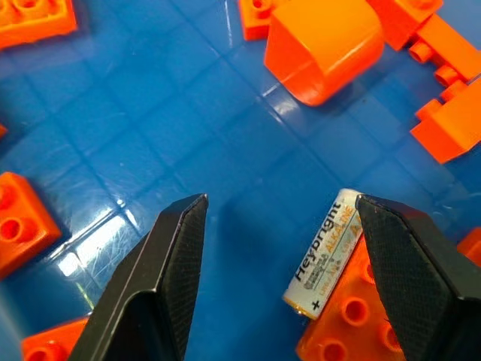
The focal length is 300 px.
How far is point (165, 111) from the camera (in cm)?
13.1
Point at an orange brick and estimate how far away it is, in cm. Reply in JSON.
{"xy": [343, 330], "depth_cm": 9.7}
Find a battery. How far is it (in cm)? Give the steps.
Position in the image: (322, 263)
Endpoints: (311, 243), (347, 262)
Apparent size = √((347 - 311)² + (262 - 243)²) = 41 px
Actual size ≈ 1.4 cm
Distance = focal length × actual size / apparent size = 300 × 1.4 / 41 = 10.2 cm
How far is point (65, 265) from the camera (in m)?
0.111
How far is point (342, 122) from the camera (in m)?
0.131
